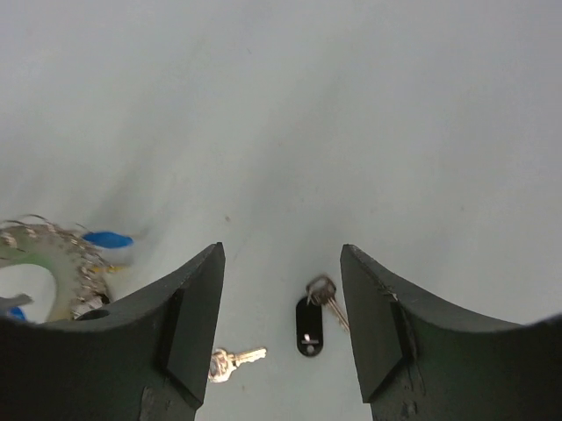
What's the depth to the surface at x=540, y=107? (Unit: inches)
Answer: 12.4 inches
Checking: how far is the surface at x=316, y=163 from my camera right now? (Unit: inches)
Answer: 12.9 inches
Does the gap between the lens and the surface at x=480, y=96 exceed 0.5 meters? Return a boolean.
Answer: false
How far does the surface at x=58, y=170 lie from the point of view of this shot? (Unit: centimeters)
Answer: 35.2 centimeters
